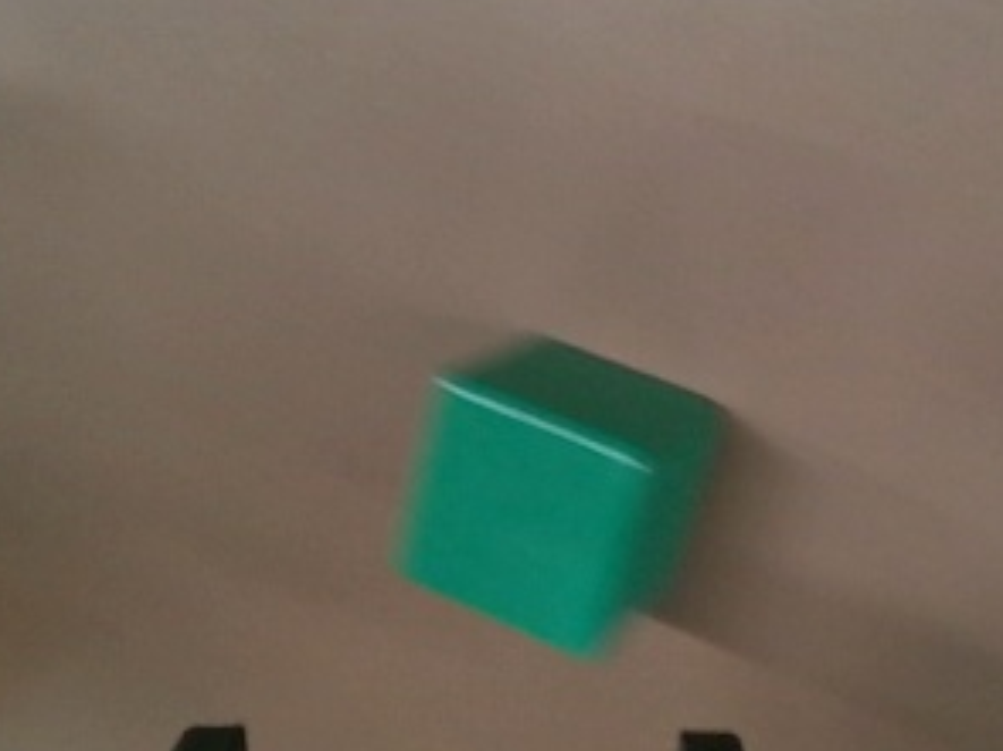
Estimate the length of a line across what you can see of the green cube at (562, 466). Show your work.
Real size ≈ 6.6 cm
Endpoints: (503, 624), (604, 357)
Apparent size = √((604 - 503)² + (624 - 357)²) = 285 px
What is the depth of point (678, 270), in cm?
30.4
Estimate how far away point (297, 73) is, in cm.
33.5
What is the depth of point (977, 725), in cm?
29.3
